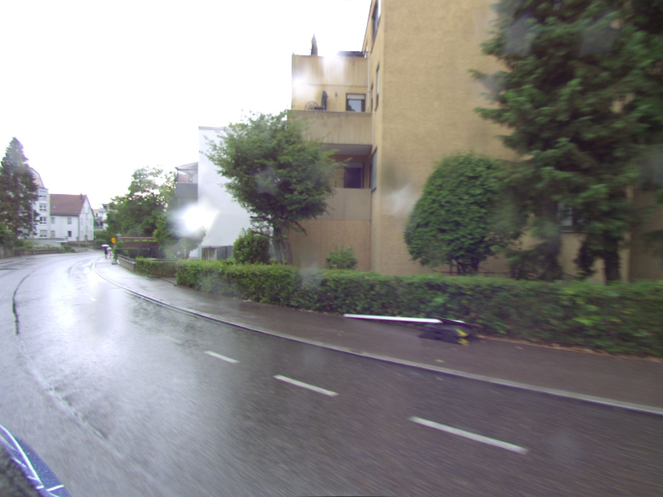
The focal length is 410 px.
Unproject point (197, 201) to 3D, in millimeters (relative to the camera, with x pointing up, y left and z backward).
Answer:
(3938, 11615, -36413)

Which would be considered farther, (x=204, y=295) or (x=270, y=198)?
(x=204, y=295)

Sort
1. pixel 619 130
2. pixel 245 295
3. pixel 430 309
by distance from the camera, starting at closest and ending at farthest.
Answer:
pixel 619 130 < pixel 430 309 < pixel 245 295

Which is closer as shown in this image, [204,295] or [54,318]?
[54,318]

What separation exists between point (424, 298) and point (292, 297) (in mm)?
3936

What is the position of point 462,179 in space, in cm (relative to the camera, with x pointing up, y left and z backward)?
(159, -311, -969)

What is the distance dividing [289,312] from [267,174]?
3675 millimetres

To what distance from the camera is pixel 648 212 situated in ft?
19.9

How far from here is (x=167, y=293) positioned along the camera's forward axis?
15.5 metres

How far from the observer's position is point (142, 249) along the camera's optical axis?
50015 millimetres

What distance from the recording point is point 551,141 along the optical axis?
651 cm

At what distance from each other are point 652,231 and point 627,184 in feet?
3.94

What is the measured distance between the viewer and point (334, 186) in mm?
11983

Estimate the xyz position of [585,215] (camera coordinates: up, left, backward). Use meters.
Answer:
(0.49, -3.93, -6.22)

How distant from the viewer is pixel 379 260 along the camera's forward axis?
13.0m

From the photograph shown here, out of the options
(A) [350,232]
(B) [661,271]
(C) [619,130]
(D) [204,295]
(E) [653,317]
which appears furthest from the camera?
(A) [350,232]

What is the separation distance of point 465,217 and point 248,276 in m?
6.09

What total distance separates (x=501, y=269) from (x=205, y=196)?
2336 cm

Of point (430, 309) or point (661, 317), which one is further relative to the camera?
point (430, 309)

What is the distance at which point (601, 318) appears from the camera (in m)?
5.61

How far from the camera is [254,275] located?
11.5 metres

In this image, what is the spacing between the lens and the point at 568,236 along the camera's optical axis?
1027cm

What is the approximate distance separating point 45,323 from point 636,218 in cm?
1177
